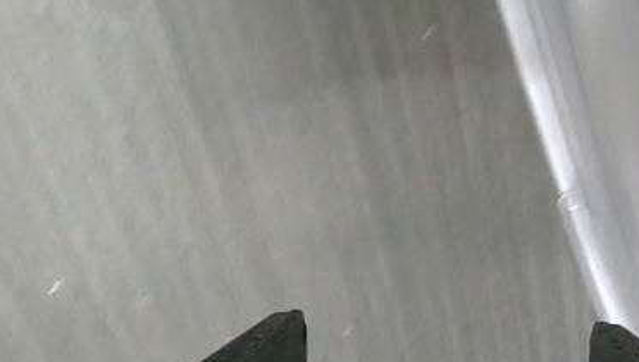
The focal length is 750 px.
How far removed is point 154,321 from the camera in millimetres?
234

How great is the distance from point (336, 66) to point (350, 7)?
0.016 m

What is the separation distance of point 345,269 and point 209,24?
0.081 meters

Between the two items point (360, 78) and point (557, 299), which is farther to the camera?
point (557, 299)

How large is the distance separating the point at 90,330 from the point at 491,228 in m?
0.124

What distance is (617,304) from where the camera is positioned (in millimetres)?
237

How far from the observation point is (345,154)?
0.217 m

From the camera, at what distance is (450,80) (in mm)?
210

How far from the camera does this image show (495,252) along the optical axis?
23.1 cm

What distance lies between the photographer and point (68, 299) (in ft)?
0.752

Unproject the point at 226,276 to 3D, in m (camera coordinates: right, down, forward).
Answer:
(-0.026, 0.029, 0.230)

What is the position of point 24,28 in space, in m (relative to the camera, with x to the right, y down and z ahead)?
(-0.070, -0.036, 0.201)

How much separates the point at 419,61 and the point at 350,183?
0.133 feet

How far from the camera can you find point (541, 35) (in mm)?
206

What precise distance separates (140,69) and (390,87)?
65 millimetres

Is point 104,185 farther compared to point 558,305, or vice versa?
point 558,305

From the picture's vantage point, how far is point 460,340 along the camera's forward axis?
244 mm

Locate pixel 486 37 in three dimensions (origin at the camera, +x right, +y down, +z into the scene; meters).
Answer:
(0.047, -0.040, 0.206)

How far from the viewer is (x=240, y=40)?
8.03 inches

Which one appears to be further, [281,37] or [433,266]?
[433,266]

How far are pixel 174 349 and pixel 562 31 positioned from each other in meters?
0.150
